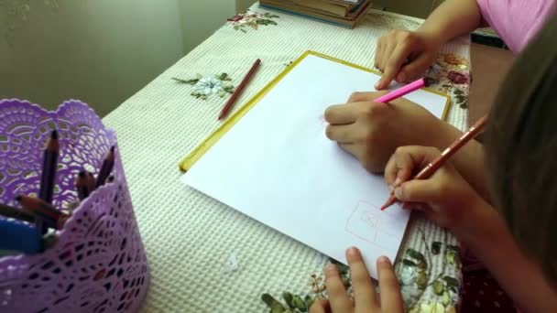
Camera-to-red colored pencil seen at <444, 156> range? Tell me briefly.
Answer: The depth is 68.5 cm.
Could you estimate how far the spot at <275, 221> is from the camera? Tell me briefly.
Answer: That's 68.0 cm.
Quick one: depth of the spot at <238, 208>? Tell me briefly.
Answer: That's 69.2 cm.
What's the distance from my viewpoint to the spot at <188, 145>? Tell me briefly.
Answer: Roughly 77.8 cm.
